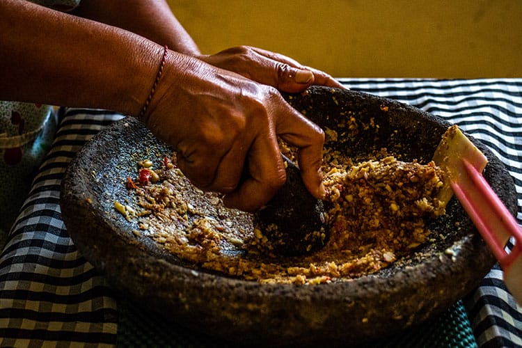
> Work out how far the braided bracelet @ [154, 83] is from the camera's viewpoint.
0.602 meters
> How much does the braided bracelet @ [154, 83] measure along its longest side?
0.060 meters
